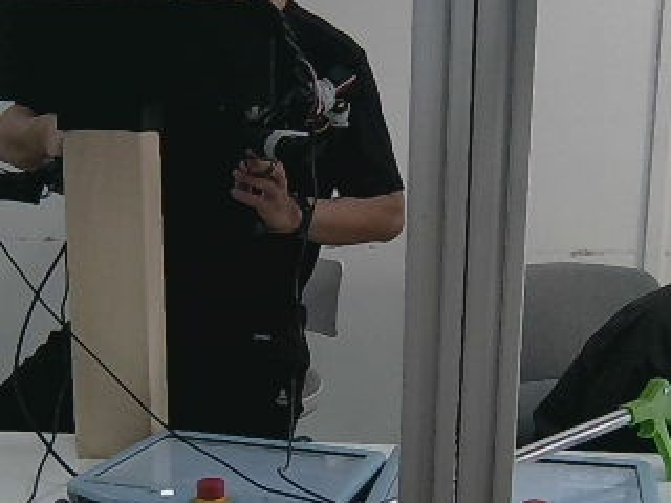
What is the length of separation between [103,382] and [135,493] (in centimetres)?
22.7

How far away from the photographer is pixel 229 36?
1.117 m

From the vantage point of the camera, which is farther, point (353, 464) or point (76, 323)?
point (76, 323)

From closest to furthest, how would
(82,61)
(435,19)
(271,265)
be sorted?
(435,19)
(82,61)
(271,265)

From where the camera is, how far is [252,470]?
1.058 m

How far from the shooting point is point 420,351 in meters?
0.504

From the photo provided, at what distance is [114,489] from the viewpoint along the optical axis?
0.999 m

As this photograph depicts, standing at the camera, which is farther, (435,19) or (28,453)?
(28,453)

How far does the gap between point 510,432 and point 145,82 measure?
75.6cm

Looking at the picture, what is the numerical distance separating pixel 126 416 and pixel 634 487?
0.599 metres

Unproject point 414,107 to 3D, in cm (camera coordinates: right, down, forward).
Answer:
(3.9, -7.1, 48.9)

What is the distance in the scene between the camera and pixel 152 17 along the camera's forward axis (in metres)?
1.121

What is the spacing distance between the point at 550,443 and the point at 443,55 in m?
0.655

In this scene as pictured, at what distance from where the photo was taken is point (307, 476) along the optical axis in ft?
3.399

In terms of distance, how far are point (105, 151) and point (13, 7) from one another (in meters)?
0.186

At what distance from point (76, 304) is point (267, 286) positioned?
36.2 centimetres

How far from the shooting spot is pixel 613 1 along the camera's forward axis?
7.567ft

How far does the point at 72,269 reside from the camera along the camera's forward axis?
1168 mm

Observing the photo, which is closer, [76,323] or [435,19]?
[435,19]

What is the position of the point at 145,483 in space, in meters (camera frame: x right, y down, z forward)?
(-0.201, 0.245, 1.024)

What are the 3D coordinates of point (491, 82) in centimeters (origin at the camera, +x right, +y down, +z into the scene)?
(7.6, -8.2, 48.2)

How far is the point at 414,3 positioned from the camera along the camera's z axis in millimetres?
485

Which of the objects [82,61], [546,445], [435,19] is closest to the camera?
[435,19]
